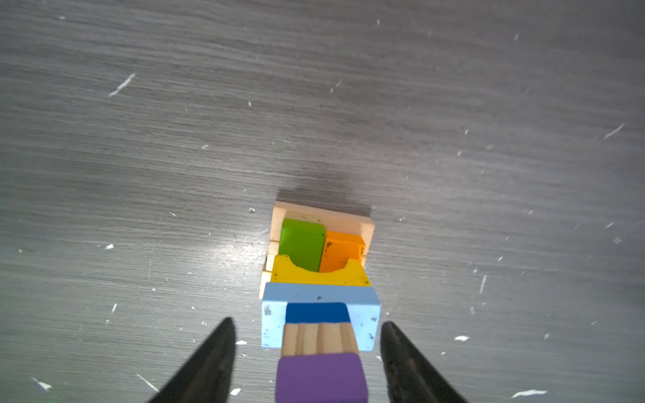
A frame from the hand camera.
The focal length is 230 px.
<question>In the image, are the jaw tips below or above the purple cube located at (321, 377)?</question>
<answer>Above</answer>
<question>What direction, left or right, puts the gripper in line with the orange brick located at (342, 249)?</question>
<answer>Right</answer>
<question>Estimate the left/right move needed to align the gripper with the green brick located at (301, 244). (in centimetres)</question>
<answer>Left by 0.3 cm</answer>
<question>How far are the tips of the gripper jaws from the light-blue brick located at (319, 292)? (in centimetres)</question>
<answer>About 2.7 cm</answer>
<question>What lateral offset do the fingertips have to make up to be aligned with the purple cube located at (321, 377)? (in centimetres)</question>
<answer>Right by 0.5 cm</answer>
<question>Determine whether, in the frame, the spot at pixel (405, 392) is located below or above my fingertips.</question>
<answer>Below</answer>
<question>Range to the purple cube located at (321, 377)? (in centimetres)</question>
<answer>About 7.5 cm</answer>
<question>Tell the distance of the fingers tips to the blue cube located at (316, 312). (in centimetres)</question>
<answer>About 1.1 cm</answer>
